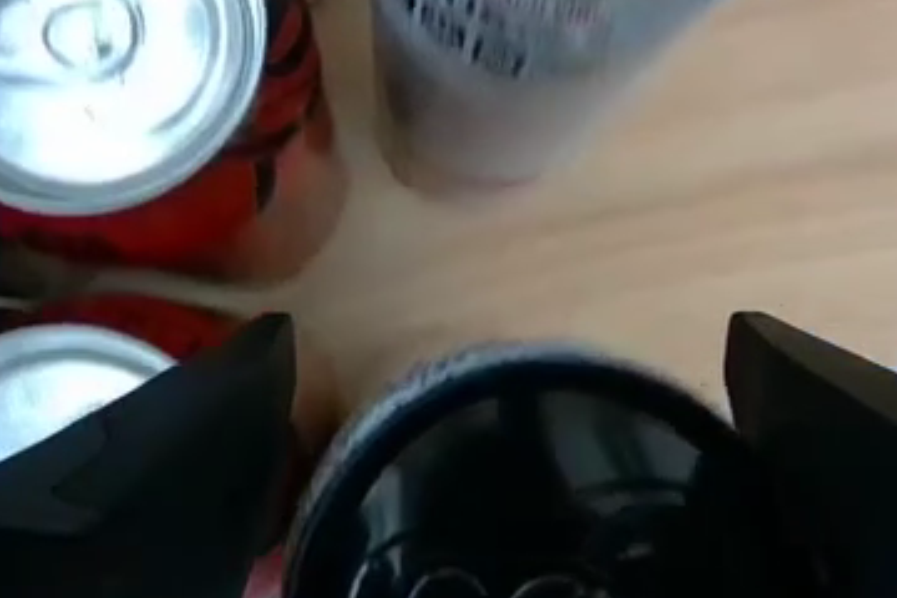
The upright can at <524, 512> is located 3.2 centimetres from the end effector's fingertips.
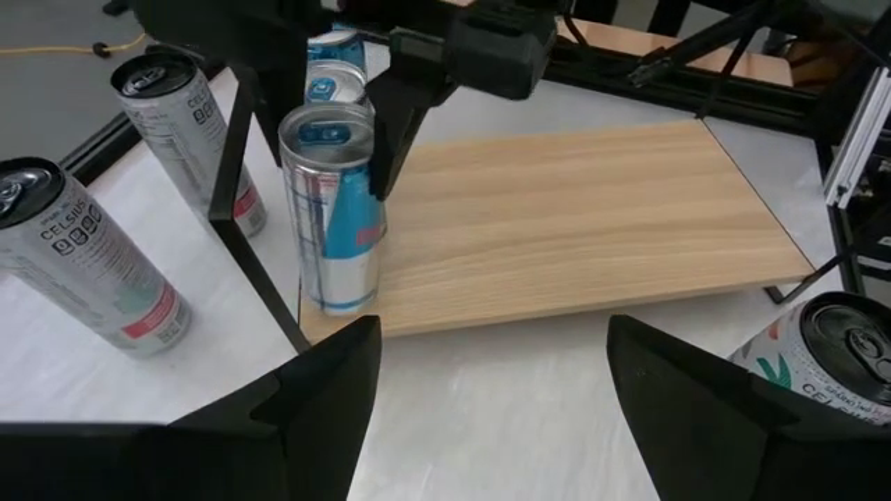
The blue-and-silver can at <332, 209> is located 14.2 centimetres from the end effector's fingertips.
